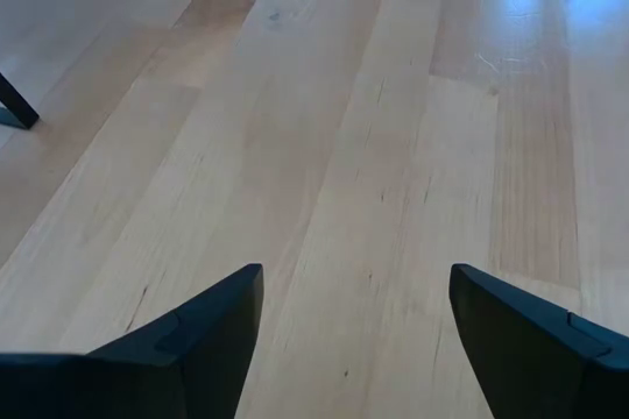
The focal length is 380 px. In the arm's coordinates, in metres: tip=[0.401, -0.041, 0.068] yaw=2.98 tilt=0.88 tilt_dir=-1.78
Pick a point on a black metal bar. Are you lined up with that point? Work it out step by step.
Black metal bar: pixel (22, 118)
Going straight down, the gripper lands at: (336, 336)
Error right in the picture ~ -0.181 m
Error up in the picture ~ 0.120 m
Picture right, in the arm's axes = (cos(yaw), sin(yaw)) = (cos(2.98), sin(2.98)) = (-0.987, 0.161)
Picture up, in the arm's axes = (-sin(yaw), cos(yaw)) = (-0.161, -0.987)
Move = error right * picture right + error up * picture up = -0.181 * (-0.987, 0.161) + 0.120 * (-0.161, -0.987) = (0.159, -0.148) m
Goal = tip + move = (0.401, -0.041) + (0.159, -0.148) = (0.560, -0.189) m
Length of the move = sqrt(0.159**2 + (-0.148)**2) = 0.217 m
Lined up (within 0.02 m)? 0.217 >= 0.02, so no
